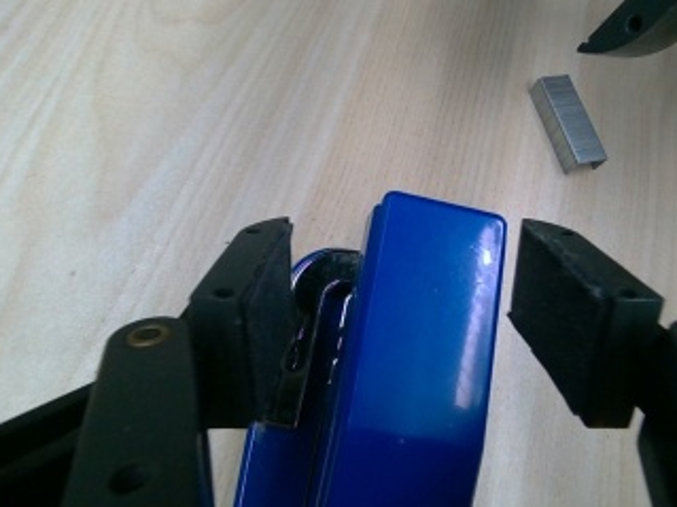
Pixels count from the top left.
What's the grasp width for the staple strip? 15 millimetres
